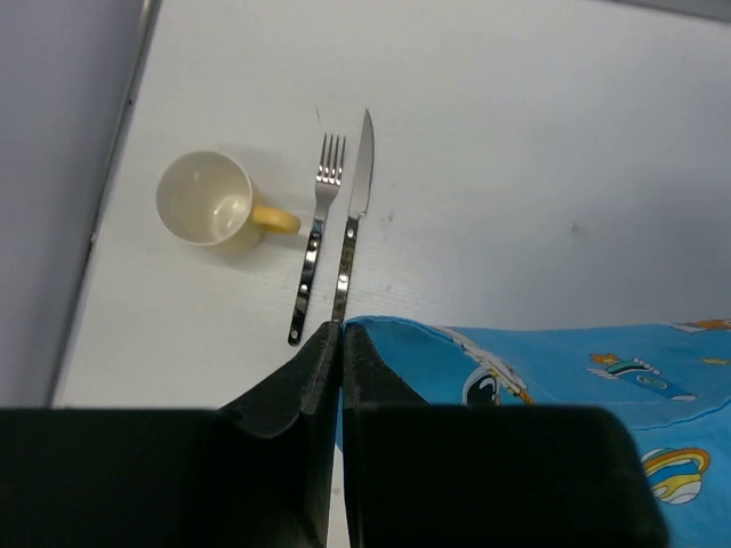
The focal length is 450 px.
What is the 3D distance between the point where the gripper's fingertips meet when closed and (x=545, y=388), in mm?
200

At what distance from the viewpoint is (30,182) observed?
40.6 centimetres

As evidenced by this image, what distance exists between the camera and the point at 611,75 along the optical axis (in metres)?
0.474

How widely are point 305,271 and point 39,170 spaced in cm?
26.6

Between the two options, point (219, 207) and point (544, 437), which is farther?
point (219, 207)

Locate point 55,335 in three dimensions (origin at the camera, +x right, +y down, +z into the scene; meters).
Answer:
(-0.317, 0.056, 0.457)

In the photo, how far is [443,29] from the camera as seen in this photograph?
0.480m

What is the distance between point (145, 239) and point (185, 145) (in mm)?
107

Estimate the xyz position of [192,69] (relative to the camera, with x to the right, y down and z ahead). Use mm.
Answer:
(-181, -228, 476)

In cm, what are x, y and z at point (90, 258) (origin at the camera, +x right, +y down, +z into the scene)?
(-28.1, -2.3, 46.1)

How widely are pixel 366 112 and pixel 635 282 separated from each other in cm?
32.8

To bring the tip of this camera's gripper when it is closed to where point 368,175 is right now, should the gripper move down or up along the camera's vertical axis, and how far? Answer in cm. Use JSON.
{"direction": "up", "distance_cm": 12.6}

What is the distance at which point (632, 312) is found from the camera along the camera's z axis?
1.470 ft

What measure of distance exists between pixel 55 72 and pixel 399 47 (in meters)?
0.337

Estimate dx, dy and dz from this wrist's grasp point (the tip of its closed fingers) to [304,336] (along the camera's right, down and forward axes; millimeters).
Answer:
(-51, 38, 298)

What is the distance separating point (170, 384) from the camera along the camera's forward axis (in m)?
0.444

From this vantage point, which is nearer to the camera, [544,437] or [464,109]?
[544,437]

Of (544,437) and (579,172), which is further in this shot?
(579,172)

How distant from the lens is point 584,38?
47.9 centimetres

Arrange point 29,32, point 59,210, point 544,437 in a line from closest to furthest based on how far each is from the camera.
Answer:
point 544,437 < point 29,32 < point 59,210

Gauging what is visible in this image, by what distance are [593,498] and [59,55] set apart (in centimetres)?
53.5

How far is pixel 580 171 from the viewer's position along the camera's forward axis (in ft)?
1.520

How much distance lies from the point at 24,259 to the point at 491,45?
520 millimetres

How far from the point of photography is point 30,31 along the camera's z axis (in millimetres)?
377

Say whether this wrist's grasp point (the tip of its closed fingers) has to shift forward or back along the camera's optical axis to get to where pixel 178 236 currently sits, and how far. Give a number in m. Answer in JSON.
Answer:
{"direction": "forward", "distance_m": 0.214}

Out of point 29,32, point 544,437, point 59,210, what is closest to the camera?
point 544,437

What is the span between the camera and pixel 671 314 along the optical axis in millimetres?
448
